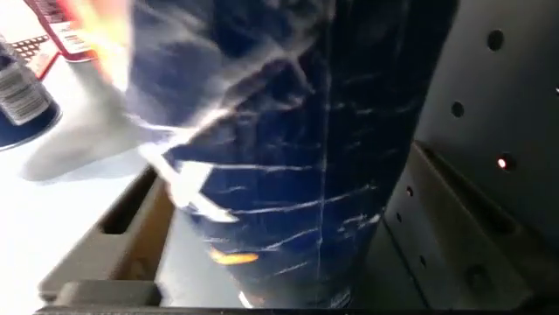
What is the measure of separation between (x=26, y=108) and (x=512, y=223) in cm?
30.0

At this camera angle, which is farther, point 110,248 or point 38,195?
point 38,195

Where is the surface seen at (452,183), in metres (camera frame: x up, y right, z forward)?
(-0.009, 0.057, 0.093)

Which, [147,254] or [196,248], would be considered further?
[196,248]

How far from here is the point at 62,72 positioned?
35.5 centimetres

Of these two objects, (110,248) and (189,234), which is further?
(189,234)

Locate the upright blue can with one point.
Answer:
[297,150]

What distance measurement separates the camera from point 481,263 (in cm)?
7.7

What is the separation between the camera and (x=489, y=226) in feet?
0.257

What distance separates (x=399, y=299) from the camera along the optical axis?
0.150 m

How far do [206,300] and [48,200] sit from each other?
161 millimetres

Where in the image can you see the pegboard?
[489,131]

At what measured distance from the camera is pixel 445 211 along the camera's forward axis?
0.092 meters

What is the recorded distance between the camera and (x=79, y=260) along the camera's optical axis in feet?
0.225

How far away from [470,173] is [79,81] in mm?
396

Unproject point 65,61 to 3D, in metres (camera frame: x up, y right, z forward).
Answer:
(0.125, -0.279, 0.372)

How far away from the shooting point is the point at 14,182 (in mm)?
239

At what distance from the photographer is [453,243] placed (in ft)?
0.290
